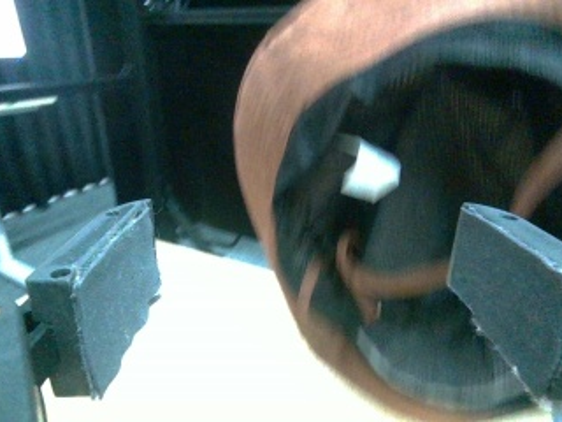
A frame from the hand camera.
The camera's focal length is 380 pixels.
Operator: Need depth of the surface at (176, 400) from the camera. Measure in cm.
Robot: The camera is 36 cm from the surface at (176, 400).
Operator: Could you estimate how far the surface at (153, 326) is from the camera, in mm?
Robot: The surface at (153, 326) sits about 453 mm away.
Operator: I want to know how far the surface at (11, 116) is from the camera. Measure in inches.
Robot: Approximately 77 in.
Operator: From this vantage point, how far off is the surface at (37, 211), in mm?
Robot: The depth is 2132 mm.
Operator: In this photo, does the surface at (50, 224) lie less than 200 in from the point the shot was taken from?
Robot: yes
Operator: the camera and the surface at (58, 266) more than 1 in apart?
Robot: yes
